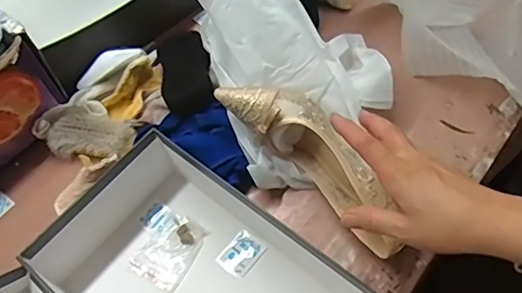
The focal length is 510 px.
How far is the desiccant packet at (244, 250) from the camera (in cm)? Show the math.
Edge pixels: (255, 238), (226, 271)
Physical span ~ 4.7 cm
Span in the image = sqrt((255 - 226)**2 + (271 - 238)**2) = 44 px
Distance = focal length * physical span / span in the image = 510 * 4.7 / 44 = 54.5 cm
